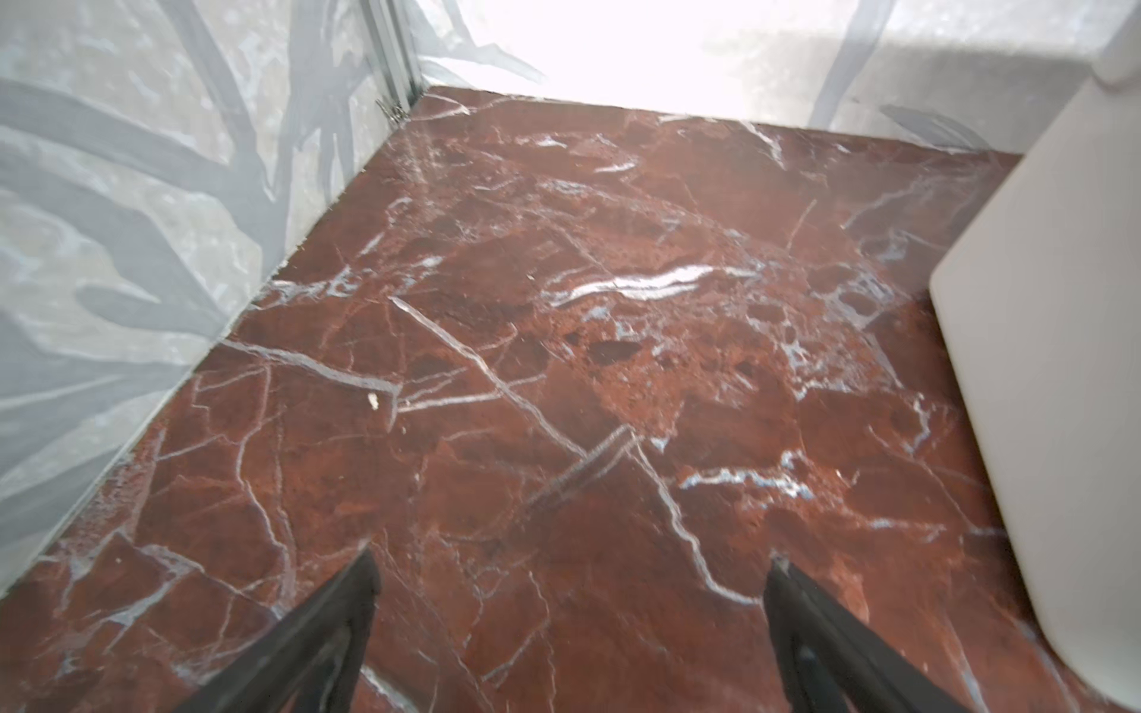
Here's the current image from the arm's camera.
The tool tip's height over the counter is 0.066 metres.
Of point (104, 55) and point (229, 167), point (229, 167) is lower.
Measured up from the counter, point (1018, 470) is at 0.019 metres.
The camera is 0.173 metres above the counter.
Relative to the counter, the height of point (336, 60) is 0.027 metres.
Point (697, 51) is 0.027 metres above the counter.
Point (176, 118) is 0.053 metres above the counter.
